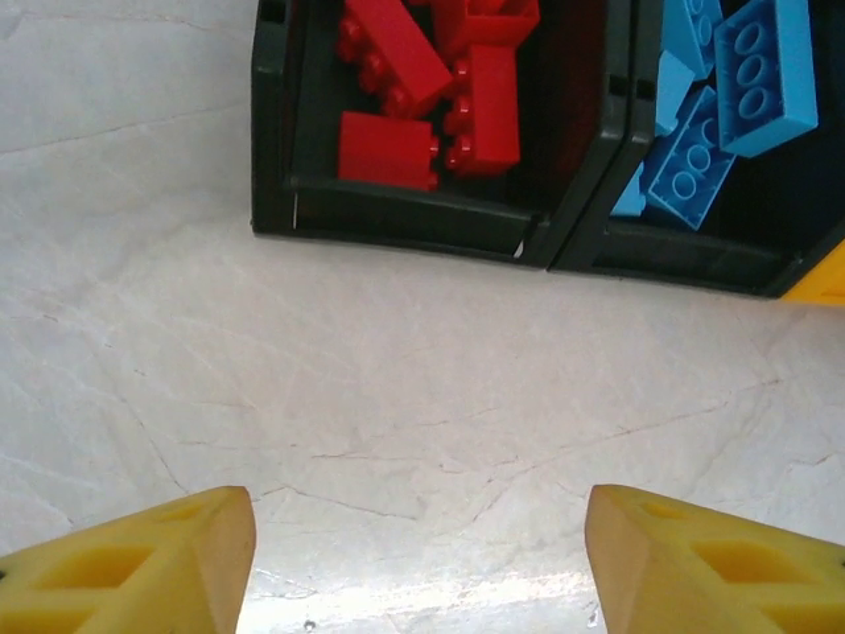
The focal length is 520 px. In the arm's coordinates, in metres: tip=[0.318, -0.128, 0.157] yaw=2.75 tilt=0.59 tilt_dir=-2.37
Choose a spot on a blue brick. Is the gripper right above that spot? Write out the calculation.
Blue brick: pixel (763, 45)
Going straight down, the gripper lands at: (334, 424)
Gap right in the picture ≈ 0.181 m
Gap up in the picture ≈ 0.165 m
Picture right, in the arm's axes = (cos(yaw), sin(yaw)) = (cos(2.75), sin(2.75)) = (-0.924, 0.382)
Picture up, in the arm's axes = (-sin(yaw), cos(yaw)) = (-0.382, -0.924)
Move = gap right × picture right + gap up × picture up = 0.181 × (-0.924, 0.382) + 0.165 × (-0.382, -0.924) = (-0.230, -0.083) m
Target = tip + move = (0.318, -0.128) + (-0.230, -0.083) = (0.088, -0.211) m
Length of the move = √((-0.230)² + (-0.083)²) = 0.245 m
Lined up (within 0.02 m)? 0.245 ≥ 0.02, so no
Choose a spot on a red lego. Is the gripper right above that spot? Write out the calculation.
Red lego: pixel (403, 69)
Going straight down, the gripper lands at: (334, 424)
Gap right in the picture ≈ 0.022 m
Gap up in the picture ≈ 0.143 m
Picture right, in the arm's axes = (cos(yaw), sin(yaw)) = (cos(2.75), sin(2.75)) = (-0.924, 0.382)
Picture up, in the arm's axes = (-sin(yaw), cos(yaw)) = (-0.382, -0.924)
Move = gap right × picture right + gap up × picture up = 0.022 × (-0.924, 0.382) + 0.143 × (-0.382, -0.924) = (-0.075, -0.124) m
Target = tip + move = (0.318, -0.128) + (-0.075, -0.124) = (0.243, -0.252) m
Length of the move = √((-0.075)² + (-0.124)²) = 0.145 m
Lined up (within 0.02 m)? 0.145 ≥ 0.02, so no
